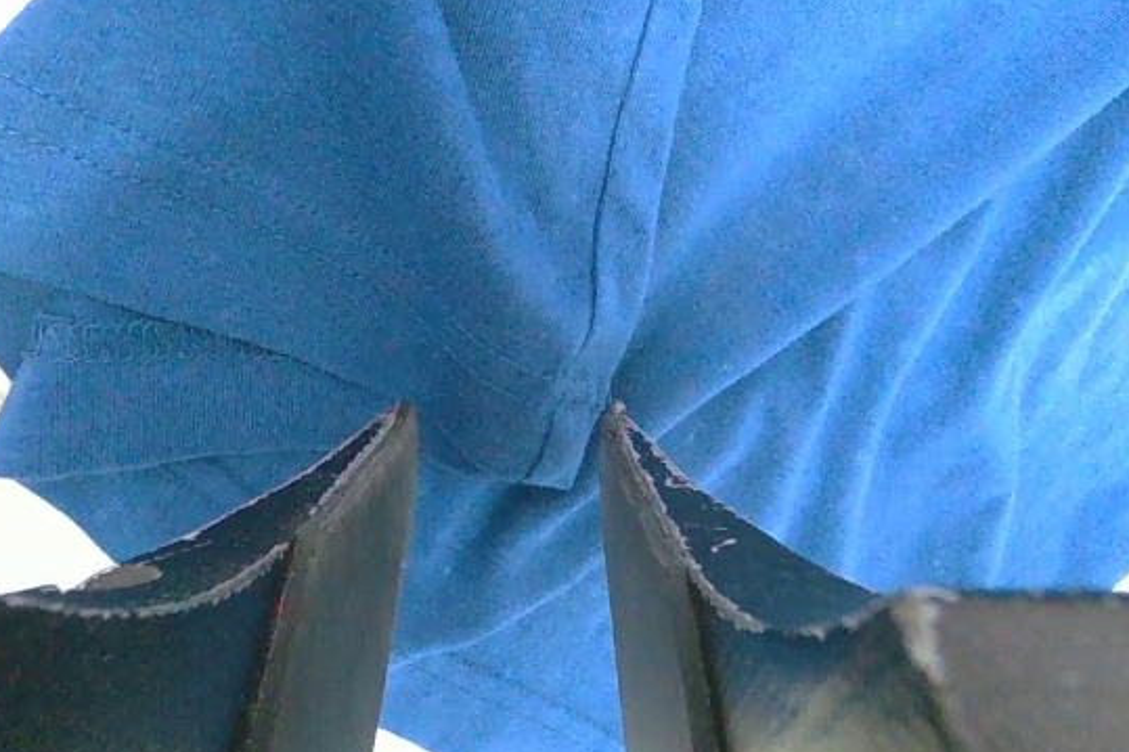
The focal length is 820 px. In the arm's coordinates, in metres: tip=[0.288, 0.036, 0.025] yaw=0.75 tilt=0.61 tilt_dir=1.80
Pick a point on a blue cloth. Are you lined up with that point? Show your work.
Blue cloth: pixel (797, 141)
Going straight down, the gripper lands at: (486, 399)
Gap right in the picture ~ 0.066 m
Gap up in the picture ~ 0.048 m
Picture right, in the arm's axes = (cos(yaw), sin(yaw)) = (cos(0.75), sin(0.75)) = (0.732, 0.682)
Picture up, in the arm's axes = (-sin(yaw), cos(yaw)) = (-0.682, 0.732)
Move = gap right * picture right + gap up * picture up = 0.066 * (0.732, 0.682) + 0.048 * (-0.682, 0.732) = (0.016, 0.080) m
Target = tip + move = (0.288, 0.036) + (0.016, 0.080) = (0.304, 0.116) m
Distance to move = sqrt(0.016**2 + 0.080**2) = 0.082 m
Lined up (within 0.02 m)? 0.082 >= 0.02, so no
